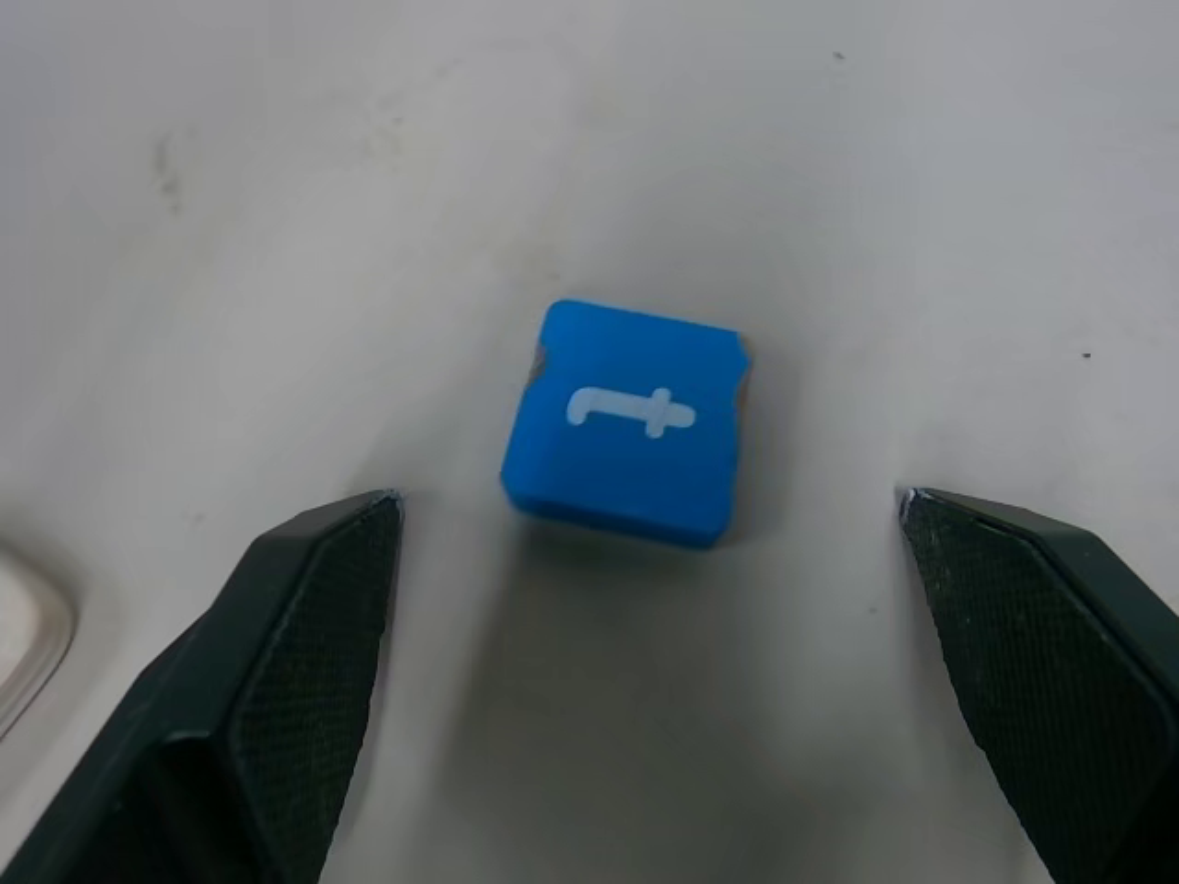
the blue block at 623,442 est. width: 2.9 cm.
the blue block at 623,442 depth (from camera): 9.4 cm.
